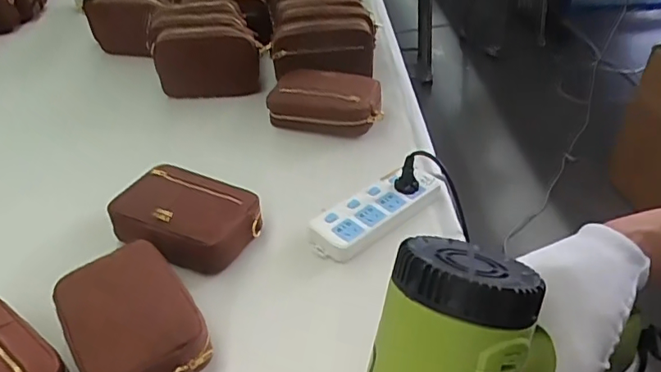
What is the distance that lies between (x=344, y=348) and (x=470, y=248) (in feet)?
1.217

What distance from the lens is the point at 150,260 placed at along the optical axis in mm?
609

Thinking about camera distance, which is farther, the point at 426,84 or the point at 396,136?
the point at 426,84

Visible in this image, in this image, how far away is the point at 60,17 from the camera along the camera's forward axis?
1.270 metres

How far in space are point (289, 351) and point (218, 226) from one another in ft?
0.575

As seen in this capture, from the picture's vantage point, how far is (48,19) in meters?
1.299

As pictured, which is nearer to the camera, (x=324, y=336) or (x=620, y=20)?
(x=324, y=336)

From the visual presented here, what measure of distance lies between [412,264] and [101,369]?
15.62 inches

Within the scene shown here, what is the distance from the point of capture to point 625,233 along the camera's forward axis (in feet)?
1.053

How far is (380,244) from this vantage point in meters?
0.689

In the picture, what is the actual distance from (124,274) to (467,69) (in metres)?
1.903

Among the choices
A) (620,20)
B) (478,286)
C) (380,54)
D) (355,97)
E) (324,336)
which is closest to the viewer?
(478,286)

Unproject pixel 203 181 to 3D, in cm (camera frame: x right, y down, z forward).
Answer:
(-17.2, -0.6, 72.5)

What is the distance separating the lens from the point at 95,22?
1.101 metres

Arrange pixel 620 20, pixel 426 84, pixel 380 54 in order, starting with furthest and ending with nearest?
pixel 620 20
pixel 426 84
pixel 380 54

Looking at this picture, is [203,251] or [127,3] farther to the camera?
[127,3]

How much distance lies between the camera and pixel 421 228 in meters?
0.745

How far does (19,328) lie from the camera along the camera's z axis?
54.8 centimetres

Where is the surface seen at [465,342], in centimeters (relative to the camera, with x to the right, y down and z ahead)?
(5.8, 6.7, 23.0)

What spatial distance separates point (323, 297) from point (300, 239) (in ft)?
0.312

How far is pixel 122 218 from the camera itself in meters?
0.690

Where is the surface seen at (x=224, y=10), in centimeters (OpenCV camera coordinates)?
(-19.1, -31.6, 96.0)

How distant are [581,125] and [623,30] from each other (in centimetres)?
53.7
